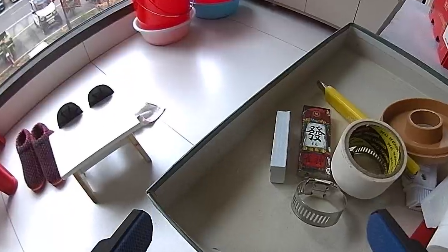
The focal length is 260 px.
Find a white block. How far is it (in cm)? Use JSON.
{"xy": [279, 146], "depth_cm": 17.2}
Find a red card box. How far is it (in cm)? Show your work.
Position in the image: (314, 142)
Edges: (300, 140), (330, 143)
Apparent span = √((330 − 300)² + (143 − 140)²) = 30 px
Actual span ≈ 2.3 cm
Distance = focal length × actual span ÷ apparent span = 260 × 2.3 ÷ 30 = 19.9 cm
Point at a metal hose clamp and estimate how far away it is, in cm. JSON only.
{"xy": [317, 207], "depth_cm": 15.2}
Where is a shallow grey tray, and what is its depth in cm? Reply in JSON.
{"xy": [249, 121], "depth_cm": 19.0}
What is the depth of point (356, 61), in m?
0.276
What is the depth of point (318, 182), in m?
0.164
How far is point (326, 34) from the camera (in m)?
1.274
